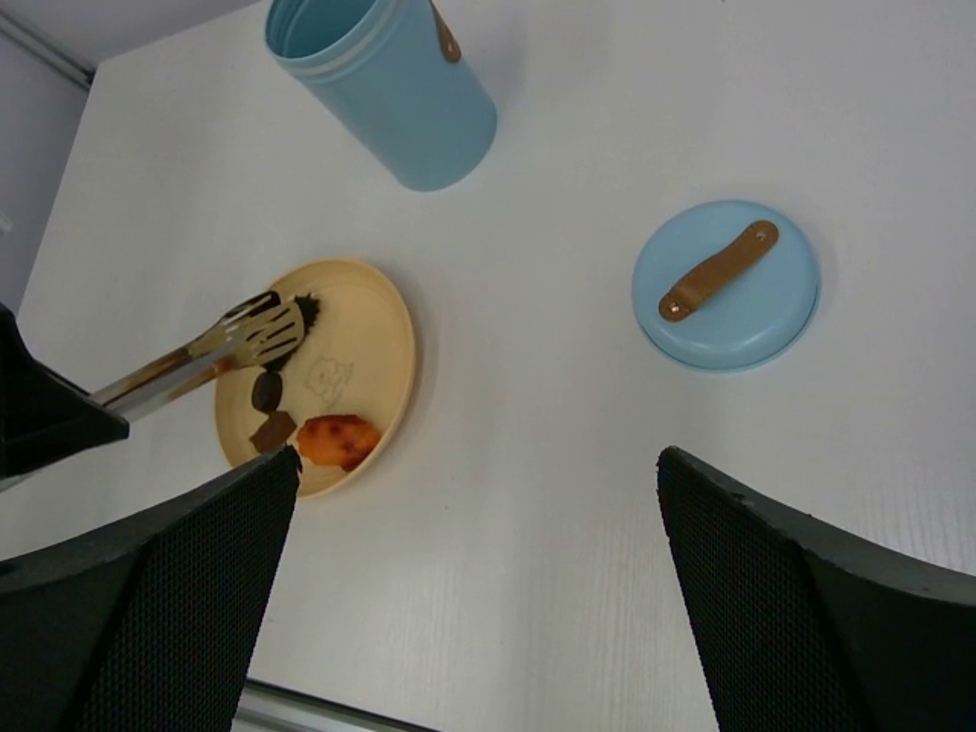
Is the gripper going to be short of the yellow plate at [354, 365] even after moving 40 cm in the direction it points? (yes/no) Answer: No.
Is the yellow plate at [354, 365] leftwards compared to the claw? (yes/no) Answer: Yes.
